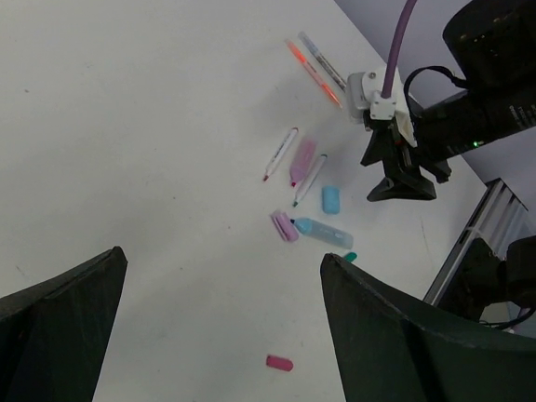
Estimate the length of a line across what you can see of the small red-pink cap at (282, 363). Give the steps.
Actual size ≈ 3.4 cm
Endpoints: (266, 360), (293, 366)
Apparent size = sqrt((293 - 266)^2 + (366 - 360)^2) = 28 px
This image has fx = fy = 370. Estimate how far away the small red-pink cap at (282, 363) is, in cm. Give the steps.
Distance = focal length * actual size / apparent size = 370 * 3.4 / 28 = 44.9 cm
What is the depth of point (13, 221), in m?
0.368
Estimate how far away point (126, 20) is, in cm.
50.4
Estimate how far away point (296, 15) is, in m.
0.659
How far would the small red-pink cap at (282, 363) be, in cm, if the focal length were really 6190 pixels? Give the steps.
Distance = focal length * actual size / apparent size = 6190 * 3.4 / 28 = 751.6 cm
